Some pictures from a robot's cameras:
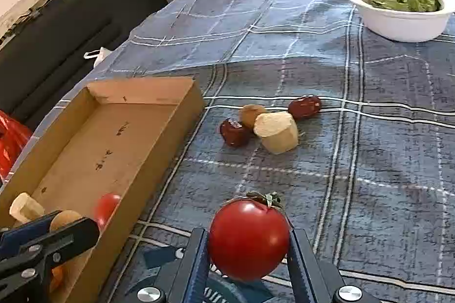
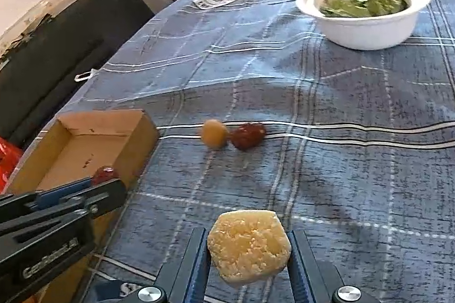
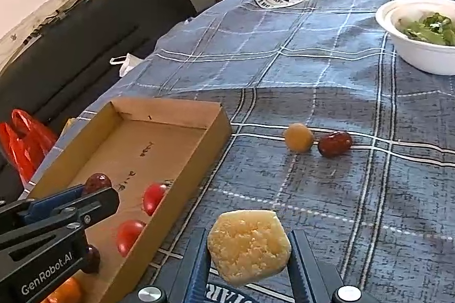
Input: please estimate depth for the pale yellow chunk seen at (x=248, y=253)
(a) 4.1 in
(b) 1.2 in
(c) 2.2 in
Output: a
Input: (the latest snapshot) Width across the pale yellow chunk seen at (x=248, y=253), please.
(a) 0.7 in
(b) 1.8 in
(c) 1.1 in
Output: c
